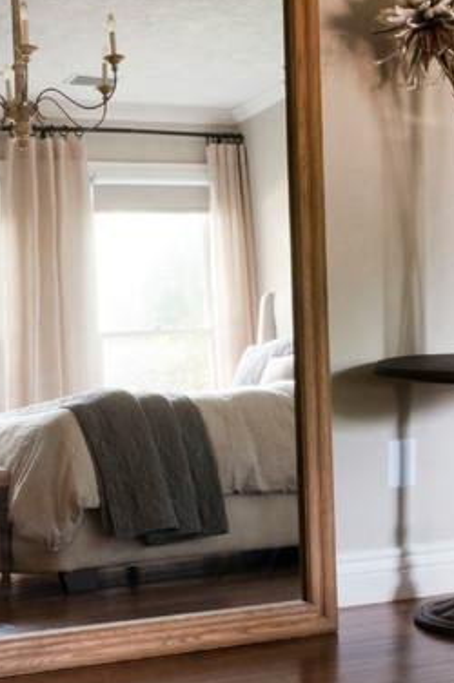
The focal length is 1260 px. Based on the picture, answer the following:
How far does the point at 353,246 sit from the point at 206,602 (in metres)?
1.01

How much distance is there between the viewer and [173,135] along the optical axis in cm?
317

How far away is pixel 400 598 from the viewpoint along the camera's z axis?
11.5 ft

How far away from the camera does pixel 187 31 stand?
3124 millimetres

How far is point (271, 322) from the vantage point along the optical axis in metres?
3.24

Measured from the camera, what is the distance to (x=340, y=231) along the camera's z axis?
3.38 meters

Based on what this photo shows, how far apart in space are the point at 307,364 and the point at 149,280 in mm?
463

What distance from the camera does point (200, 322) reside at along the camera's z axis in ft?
10.4

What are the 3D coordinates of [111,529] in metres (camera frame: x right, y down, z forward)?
(-0.27, 0.44, 3.04)

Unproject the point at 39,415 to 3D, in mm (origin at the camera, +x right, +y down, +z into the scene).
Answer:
(-442, 171, 3013)

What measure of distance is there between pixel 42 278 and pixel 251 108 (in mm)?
698

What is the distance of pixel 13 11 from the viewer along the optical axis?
116 inches

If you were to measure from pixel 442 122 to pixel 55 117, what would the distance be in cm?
111

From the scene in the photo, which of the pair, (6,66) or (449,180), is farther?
(449,180)

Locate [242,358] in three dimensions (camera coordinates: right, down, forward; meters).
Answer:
(0.04, 0.04, 3.21)

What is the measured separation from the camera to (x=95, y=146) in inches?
122

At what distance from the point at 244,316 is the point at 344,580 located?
78 cm

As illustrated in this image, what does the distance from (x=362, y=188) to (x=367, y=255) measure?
0.60ft

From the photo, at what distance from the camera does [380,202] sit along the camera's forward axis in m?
3.43
